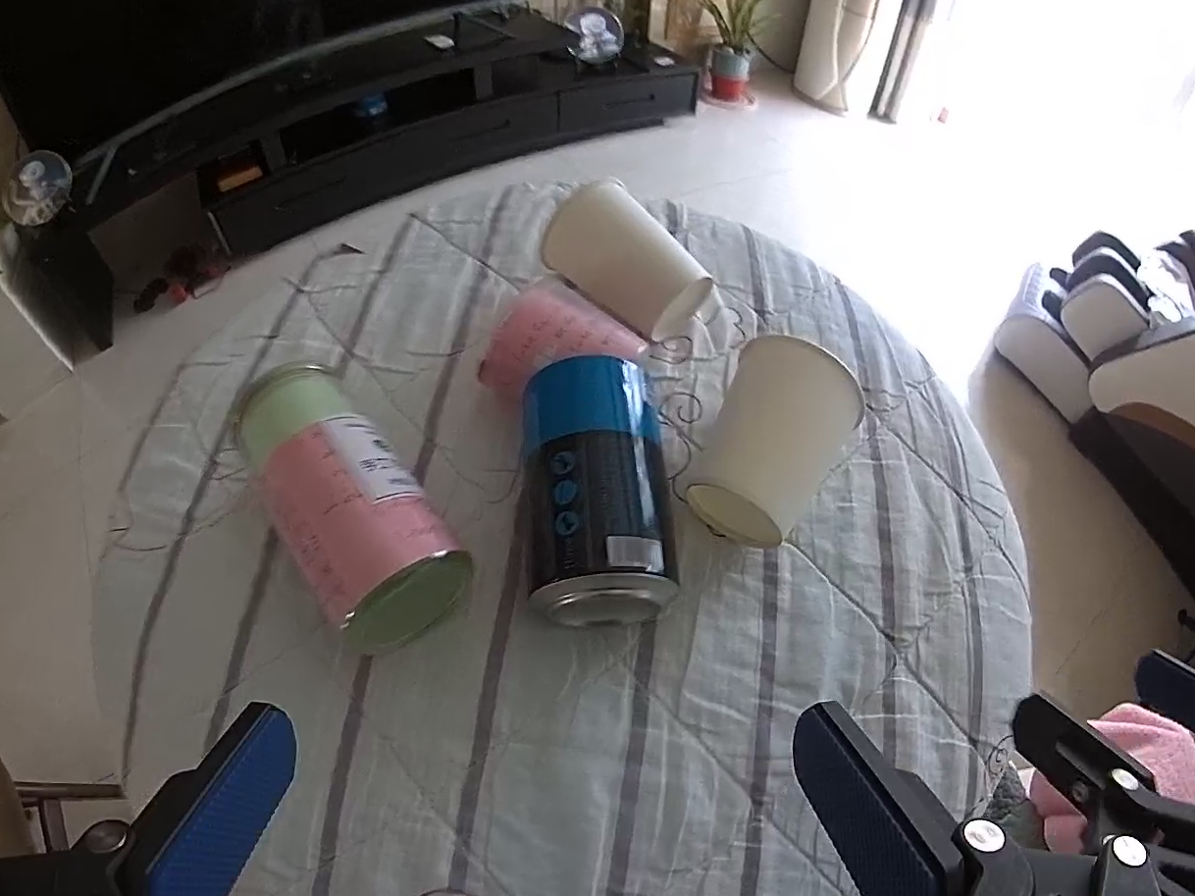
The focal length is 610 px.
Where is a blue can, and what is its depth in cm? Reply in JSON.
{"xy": [599, 549], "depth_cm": 23.6}
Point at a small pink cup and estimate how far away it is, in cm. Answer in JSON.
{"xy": [550, 323], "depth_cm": 28.6}
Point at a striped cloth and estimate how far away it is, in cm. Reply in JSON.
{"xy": [545, 859], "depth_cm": 23.7}
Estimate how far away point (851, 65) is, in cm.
164.3
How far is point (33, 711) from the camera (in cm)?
95.4
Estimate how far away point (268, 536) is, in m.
0.303
